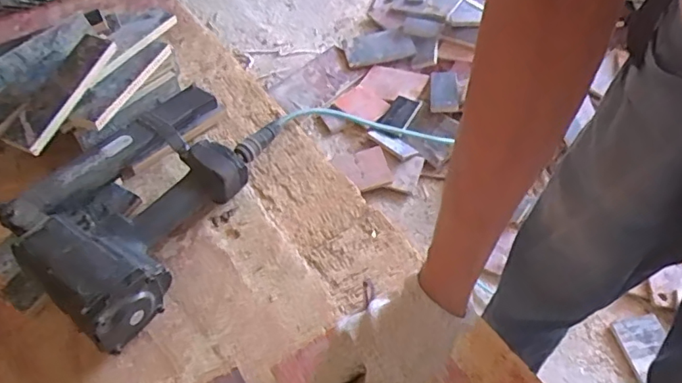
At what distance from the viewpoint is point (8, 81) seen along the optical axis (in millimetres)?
685

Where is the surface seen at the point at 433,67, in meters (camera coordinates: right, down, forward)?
(0.309, -0.412, 1.762)

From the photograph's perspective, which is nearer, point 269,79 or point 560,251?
point 560,251

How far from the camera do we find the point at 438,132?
5.168 feet

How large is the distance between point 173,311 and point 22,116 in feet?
0.980

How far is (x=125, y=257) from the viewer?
0.522m

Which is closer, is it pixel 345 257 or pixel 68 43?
pixel 345 257

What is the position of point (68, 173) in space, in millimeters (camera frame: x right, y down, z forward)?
(-314, -20, 601)

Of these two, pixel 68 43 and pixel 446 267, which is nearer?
pixel 446 267

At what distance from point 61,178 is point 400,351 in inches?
17.41

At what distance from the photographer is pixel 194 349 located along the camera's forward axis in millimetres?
539

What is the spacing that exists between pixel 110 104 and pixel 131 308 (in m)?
0.283

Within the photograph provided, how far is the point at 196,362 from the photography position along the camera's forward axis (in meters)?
0.532

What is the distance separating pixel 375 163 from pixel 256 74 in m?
0.574

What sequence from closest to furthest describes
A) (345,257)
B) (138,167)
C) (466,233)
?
1. (466,233)
2. (345,257)
3. (138,167)

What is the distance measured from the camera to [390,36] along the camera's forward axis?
75.43 inches

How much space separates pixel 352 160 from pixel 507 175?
3.933ft

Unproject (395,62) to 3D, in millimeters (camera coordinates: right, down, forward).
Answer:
(188, -444, 1818)

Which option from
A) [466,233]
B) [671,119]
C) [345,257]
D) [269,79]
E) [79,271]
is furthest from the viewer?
[269,79]

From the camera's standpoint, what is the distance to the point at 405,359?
1.249 ft

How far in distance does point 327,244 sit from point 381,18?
159.5 cm

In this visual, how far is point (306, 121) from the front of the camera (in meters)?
1.644

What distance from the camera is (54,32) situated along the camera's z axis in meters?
0.709
